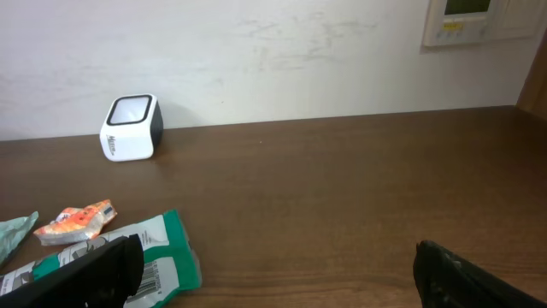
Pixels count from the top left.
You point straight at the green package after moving ten centimetres to the left and fifteen centimetres down.
